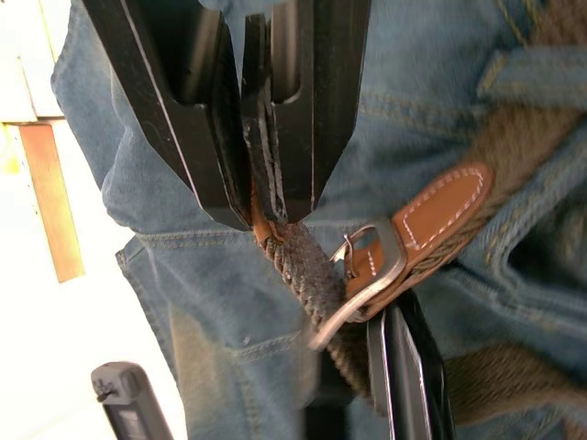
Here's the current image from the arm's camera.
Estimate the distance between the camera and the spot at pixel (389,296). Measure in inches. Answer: 3.8
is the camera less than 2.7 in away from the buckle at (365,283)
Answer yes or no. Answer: No.
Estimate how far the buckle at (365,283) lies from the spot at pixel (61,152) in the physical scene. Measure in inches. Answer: 18.0
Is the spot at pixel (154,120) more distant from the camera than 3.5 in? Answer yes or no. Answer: No.
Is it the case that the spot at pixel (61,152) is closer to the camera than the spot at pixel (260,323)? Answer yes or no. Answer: No.
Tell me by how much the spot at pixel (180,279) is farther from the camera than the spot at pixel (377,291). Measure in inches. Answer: 6.6
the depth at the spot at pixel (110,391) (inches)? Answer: 17.4
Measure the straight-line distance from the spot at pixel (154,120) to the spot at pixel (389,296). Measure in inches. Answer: 2.8
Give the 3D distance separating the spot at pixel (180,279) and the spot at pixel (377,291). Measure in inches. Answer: 7.8
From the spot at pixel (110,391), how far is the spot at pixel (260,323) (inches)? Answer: 12.2
